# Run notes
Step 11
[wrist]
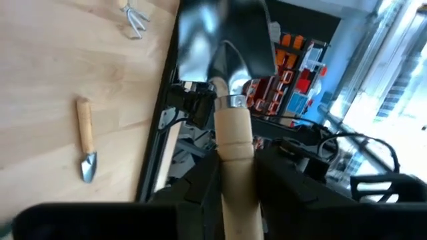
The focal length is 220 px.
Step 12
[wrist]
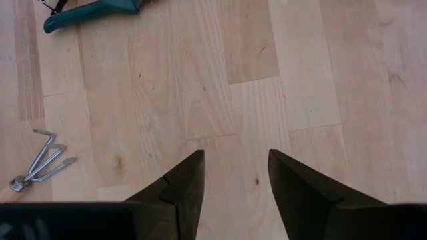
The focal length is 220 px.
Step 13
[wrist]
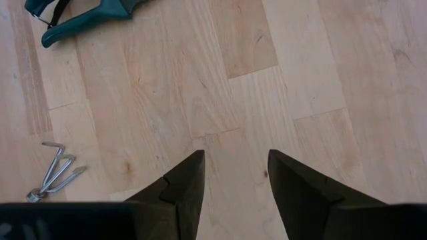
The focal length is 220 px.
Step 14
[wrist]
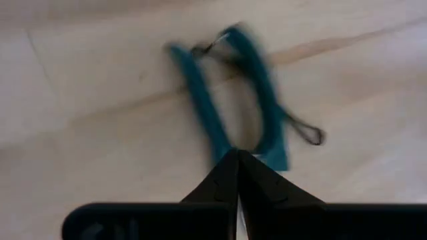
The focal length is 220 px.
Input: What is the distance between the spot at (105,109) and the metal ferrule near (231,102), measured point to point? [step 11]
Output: About 1.1 ft apart.
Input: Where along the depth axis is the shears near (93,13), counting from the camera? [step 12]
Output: 0.7 ft from the camera.
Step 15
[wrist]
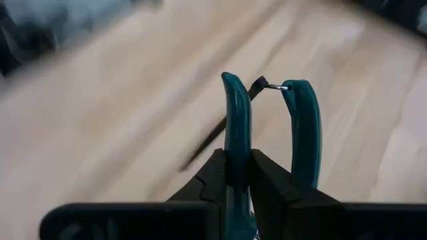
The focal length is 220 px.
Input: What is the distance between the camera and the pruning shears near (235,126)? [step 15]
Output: Its depth is about 0.3 ft.
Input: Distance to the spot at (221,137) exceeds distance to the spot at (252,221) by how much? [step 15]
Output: My estimate is 0.5 ft.
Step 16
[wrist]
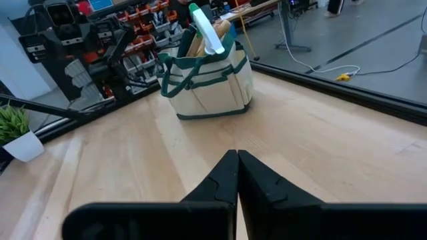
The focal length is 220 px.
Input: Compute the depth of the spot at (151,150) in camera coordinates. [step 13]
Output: I'd estimate 0.7 ft.
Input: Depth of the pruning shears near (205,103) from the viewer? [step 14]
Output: It's roughly 0.4 ft from the lens.
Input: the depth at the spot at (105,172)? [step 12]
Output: Close to 0.7 ft.
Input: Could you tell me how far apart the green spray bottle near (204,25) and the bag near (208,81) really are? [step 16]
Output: I get 0.3 ft.
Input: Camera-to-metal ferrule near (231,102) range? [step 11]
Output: Roughly 0.3 ft.
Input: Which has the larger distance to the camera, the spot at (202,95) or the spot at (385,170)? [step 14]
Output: The spot at (385,170) is the farther one.
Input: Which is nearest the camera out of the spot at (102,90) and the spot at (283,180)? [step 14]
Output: The spot at (283,180), it seems.
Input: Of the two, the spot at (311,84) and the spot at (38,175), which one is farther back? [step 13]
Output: Looks like the spot at (38,175).
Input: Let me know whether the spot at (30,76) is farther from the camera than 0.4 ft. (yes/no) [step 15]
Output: yes
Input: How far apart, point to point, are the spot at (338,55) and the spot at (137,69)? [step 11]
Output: They're about 15.3 ft apart.
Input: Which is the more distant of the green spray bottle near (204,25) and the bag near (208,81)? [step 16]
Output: The bag sits farther back.
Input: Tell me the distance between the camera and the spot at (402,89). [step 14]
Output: Roughly 0.7 ft.
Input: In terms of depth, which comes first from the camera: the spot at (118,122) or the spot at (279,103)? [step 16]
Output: The spot at (279,103) is nearer the lens.
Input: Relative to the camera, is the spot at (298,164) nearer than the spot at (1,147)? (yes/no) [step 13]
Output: yes
